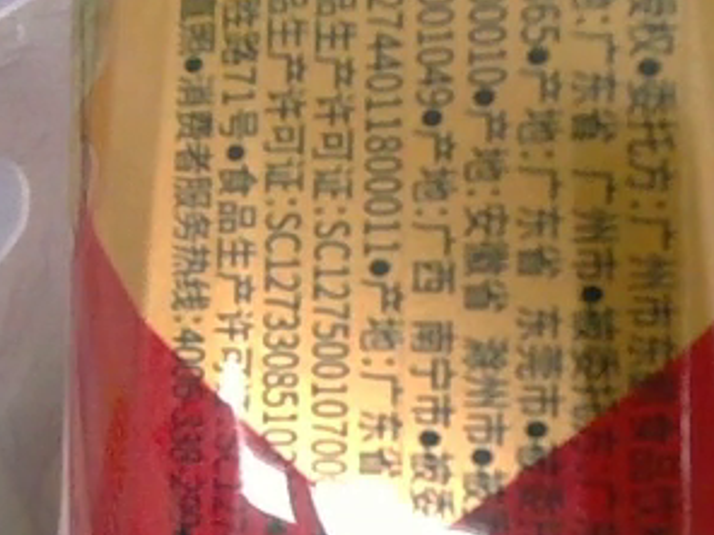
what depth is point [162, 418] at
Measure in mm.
Looks like 58 millimeters.

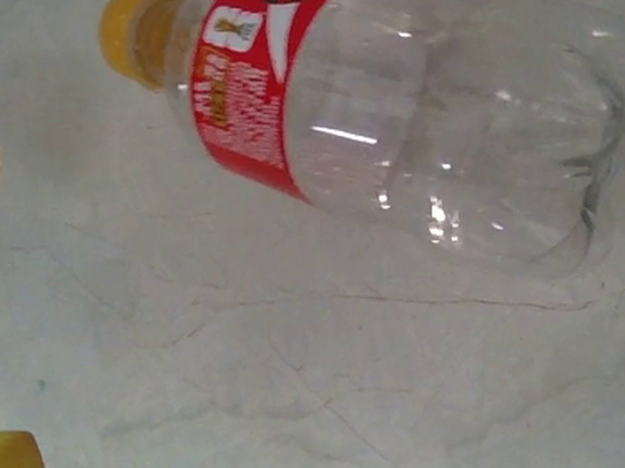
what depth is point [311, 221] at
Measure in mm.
Looks like 213 millimeters.

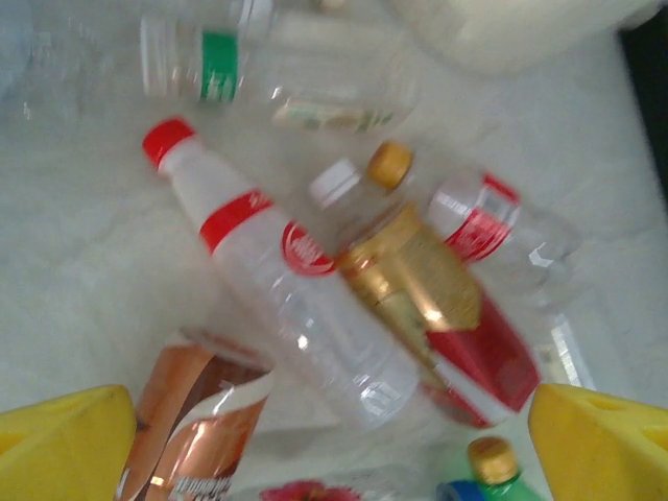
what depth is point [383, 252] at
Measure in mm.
Looks like 227 millimeters.

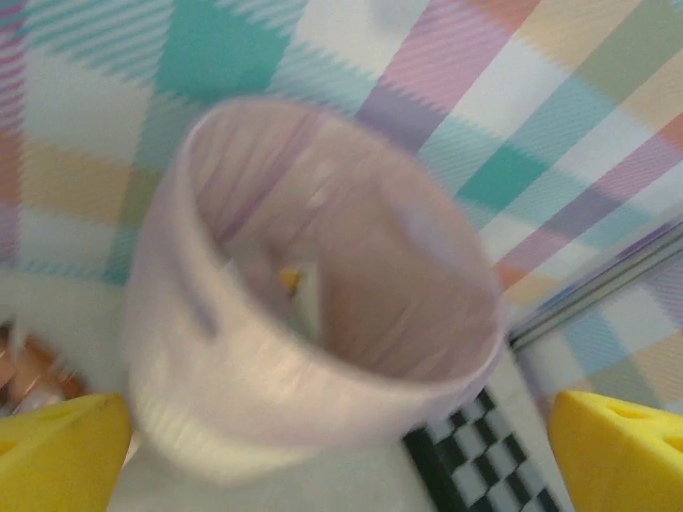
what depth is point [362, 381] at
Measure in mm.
Looks like 213 millimeters.

